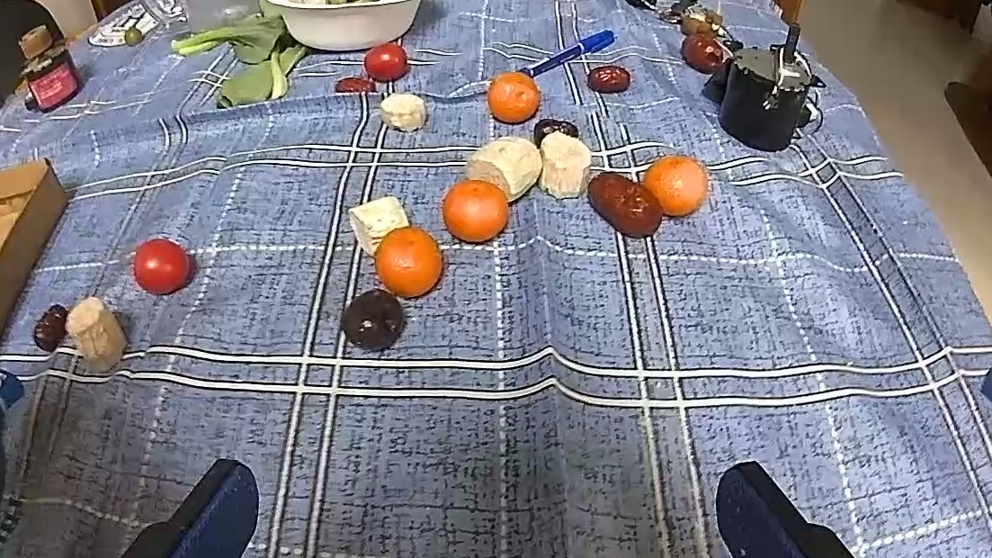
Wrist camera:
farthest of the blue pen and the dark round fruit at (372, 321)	the blue pen
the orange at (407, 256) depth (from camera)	0.244 metres
